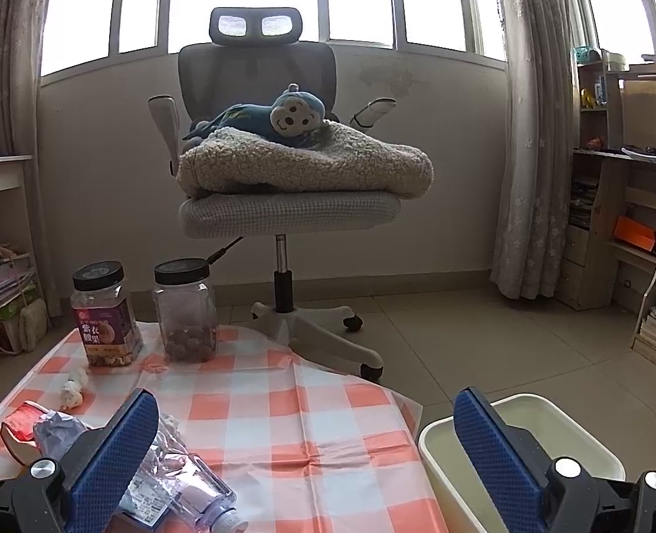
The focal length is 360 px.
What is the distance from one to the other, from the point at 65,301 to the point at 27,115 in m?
0.847

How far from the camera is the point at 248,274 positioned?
58.30 inches

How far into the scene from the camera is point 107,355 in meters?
0.531

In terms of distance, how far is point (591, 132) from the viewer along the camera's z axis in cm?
144.0

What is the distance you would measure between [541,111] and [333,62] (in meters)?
0.841

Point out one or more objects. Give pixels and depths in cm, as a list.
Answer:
- floor [515,331]: 122.6 cm
- grey office chair [278,215]: 66.8 cm
- fleece blanket [308,160]: 69.3 cm

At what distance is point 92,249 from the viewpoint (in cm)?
130.5

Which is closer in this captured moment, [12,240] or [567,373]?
[567,373]

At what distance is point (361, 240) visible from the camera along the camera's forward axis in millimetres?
1526

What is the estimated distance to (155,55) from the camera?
116.9cm

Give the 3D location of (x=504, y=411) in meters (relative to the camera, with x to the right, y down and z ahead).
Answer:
(0.257, 0.203, 0.449)

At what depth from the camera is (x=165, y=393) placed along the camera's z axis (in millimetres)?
476

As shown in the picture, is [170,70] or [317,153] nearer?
[317,153]

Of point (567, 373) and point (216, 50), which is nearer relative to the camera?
point (567, 373)

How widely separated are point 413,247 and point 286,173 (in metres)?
1.000

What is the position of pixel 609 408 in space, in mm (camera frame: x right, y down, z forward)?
(809, 379, 741)

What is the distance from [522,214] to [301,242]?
921 millimetres

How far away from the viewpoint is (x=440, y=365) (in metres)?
1.032
